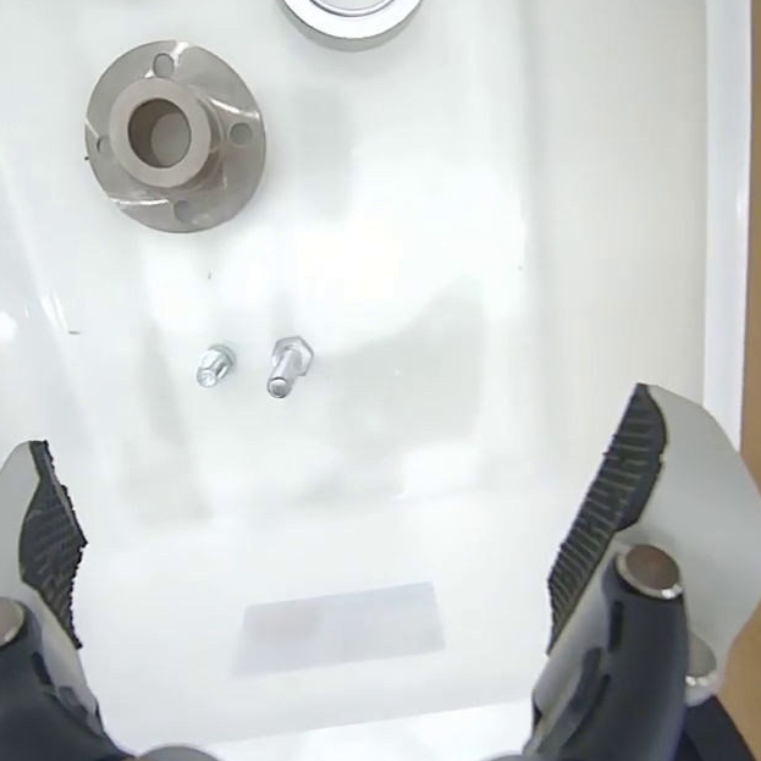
(1) To look directly at the round metal flange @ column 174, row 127, should a person facing the camera head-on turn right or left?
Solution: right
(2) If the robot turned its wrist camera as little as possible so that the round metal flange just slipped out of view, would it turn left or right?
Solution: right
